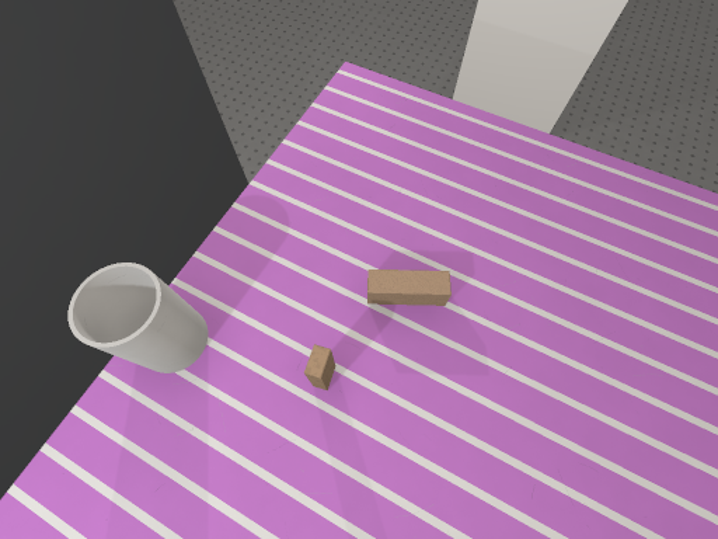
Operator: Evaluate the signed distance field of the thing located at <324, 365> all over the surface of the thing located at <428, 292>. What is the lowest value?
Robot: 6.5 cm.
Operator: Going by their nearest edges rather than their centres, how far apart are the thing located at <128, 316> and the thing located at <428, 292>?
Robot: 14.9 cm.
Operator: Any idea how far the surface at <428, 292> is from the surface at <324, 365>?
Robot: 11.6 cm.
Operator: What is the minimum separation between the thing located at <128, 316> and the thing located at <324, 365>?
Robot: 10.5 cm.
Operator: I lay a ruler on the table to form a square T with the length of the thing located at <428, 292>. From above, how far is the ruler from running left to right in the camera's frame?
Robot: 88°.
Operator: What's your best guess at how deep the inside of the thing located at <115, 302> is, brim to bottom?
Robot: 8.7 cm.
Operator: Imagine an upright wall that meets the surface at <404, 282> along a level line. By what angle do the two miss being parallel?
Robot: 90°.
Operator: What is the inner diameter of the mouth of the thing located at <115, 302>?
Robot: 5.6 cm.
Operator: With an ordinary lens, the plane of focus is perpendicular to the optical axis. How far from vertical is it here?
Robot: 65°.
